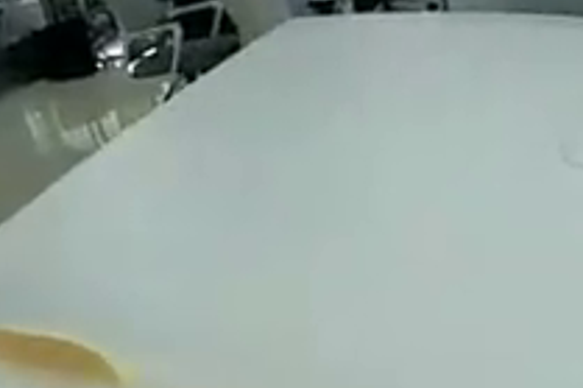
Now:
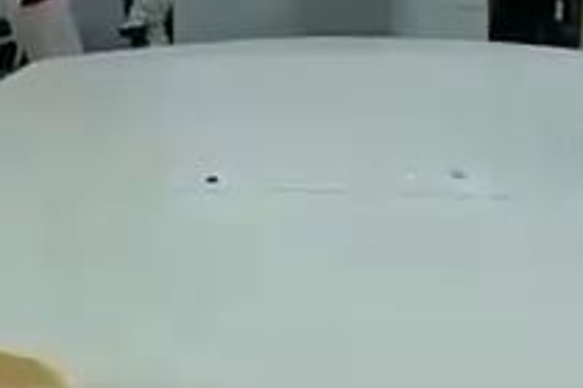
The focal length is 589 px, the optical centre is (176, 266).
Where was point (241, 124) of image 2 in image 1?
out of view
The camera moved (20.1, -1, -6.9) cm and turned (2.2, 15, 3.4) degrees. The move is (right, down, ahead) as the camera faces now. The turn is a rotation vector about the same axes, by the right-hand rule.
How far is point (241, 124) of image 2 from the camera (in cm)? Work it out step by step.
Same point in image 1: out of view, so can't triangulate
Depth by eye ~ 63.3 cm
